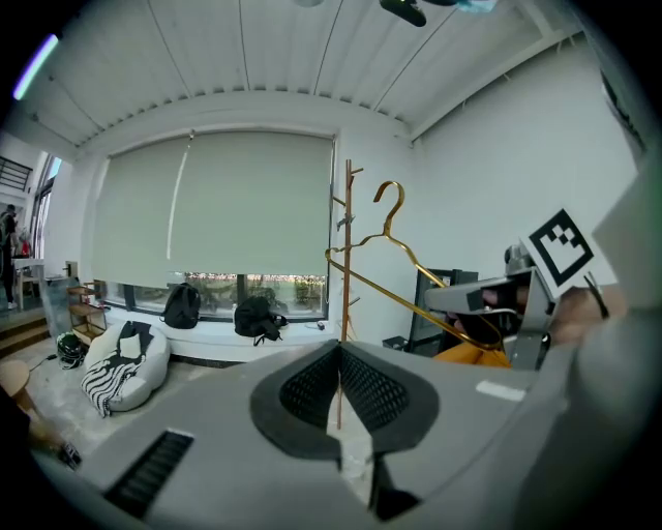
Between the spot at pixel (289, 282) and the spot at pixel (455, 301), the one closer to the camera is the spot at pixel (455, 301).
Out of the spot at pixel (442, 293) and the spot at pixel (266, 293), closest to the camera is the spot at pixel (442, 293).
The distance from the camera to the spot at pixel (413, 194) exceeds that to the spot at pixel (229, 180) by 0.32 m.
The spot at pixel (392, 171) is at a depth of 1.59 m.
